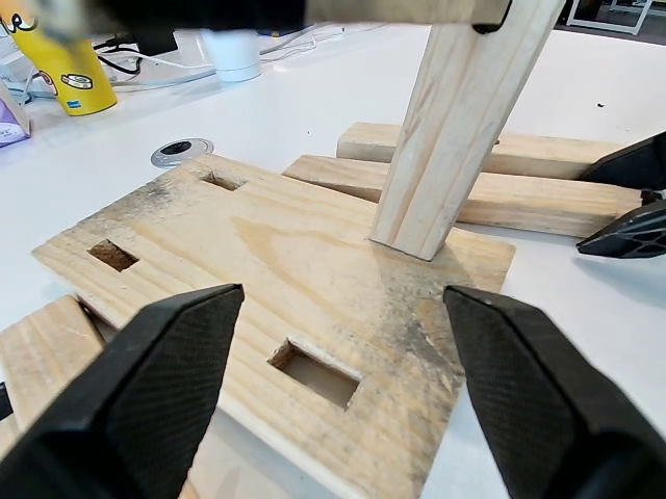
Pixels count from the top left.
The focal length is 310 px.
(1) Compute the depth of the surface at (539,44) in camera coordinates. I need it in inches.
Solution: Depth: 4.0 in.
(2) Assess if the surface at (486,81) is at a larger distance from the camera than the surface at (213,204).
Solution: no
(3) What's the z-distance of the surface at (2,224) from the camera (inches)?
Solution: 10.1 in.
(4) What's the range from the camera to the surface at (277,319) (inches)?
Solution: 5.4 in.
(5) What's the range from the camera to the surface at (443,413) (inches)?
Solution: Estimated at 4.3 in.
